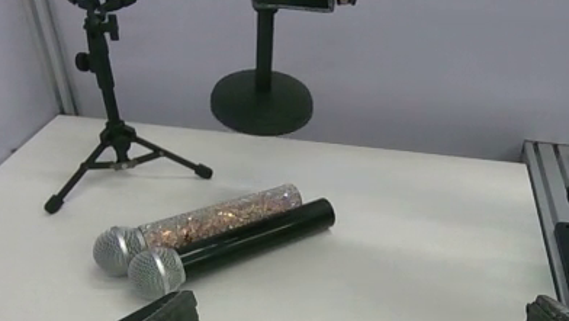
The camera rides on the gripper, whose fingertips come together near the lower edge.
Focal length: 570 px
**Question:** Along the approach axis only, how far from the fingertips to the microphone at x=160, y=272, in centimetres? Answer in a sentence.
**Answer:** The remaining forward travel before the fingers are even with the microphone at x=160, y=272 is 23.7 centimetres.

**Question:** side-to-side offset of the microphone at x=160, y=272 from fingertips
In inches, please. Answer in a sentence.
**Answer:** Measured sideways from the fingers, the position of the microphone at x=160, y=272 is 7.3 inches to the left.

